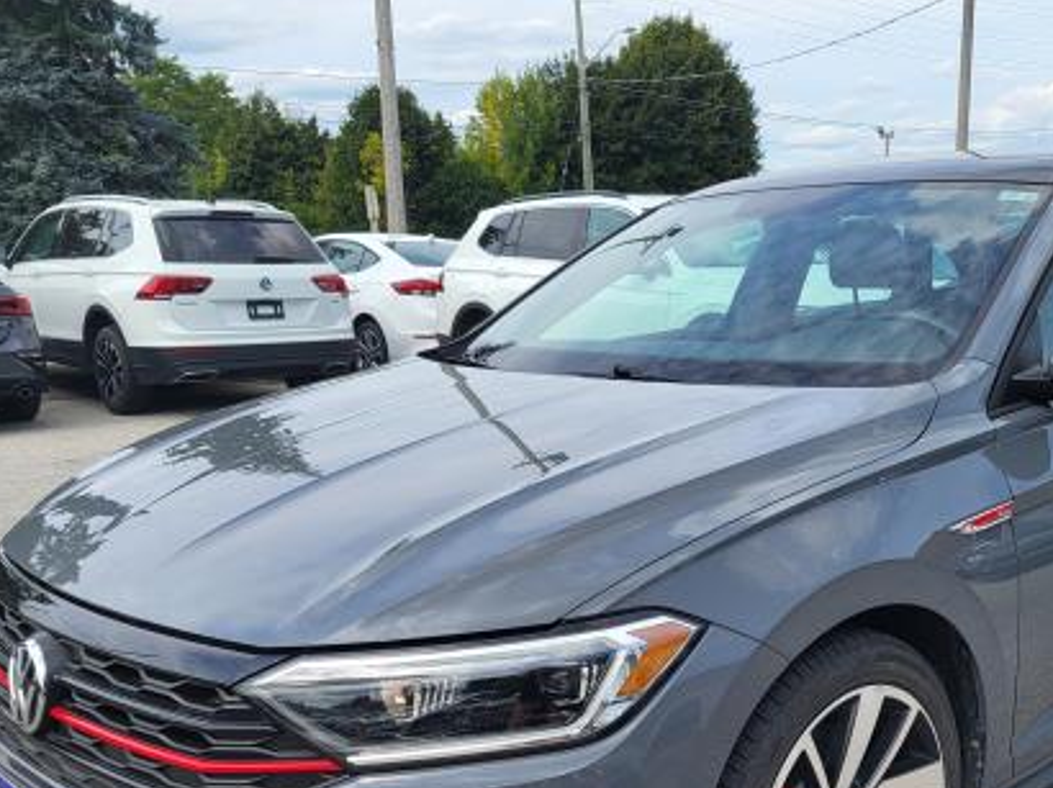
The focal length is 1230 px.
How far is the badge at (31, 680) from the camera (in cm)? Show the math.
Edge pixels: (28, 637), (28, 735)
Physical span ≈ 14.5 cm
Span in the image = 735 - 637 = 98 px
Distance from the camera = focal length * physical span / span in the image = 1230 * 14.5 / 98 = 182.0 cm
